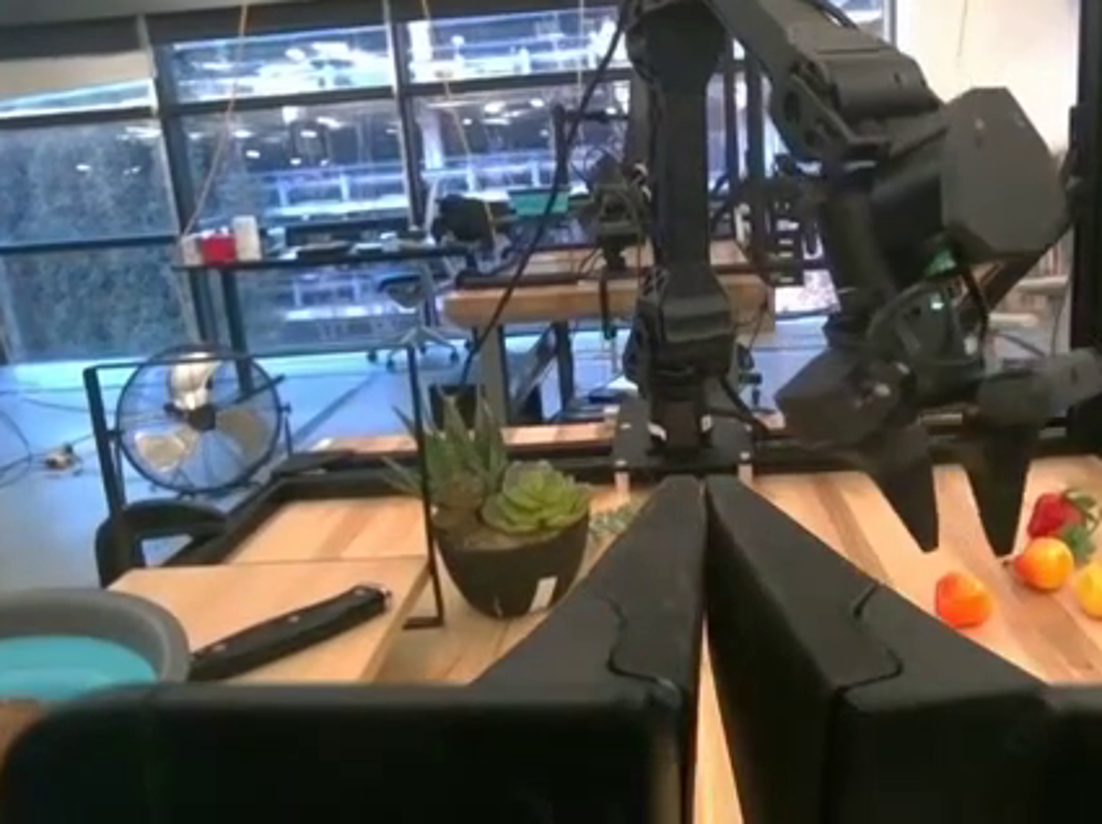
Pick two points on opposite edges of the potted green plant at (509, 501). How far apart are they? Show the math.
True size ≈ 9.3 cm
Endpoints: (434, 522), (576, 483)
Apparent size = √((576 − 434)² + (522 − 483)²) = 147 px
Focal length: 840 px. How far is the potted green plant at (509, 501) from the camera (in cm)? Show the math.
Depth = focal length × true size ÷ apparent size = 840 × 9.3 ÷ 147 = 53.1 cm
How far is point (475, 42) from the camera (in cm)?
424.3
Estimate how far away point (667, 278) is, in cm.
70.0
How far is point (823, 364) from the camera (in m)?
0.441
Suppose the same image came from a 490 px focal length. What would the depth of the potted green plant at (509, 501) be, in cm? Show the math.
Depth = focal length × true size ÷ apparent size = 490 × 9.3 ÷ 147 = 31.0 cm
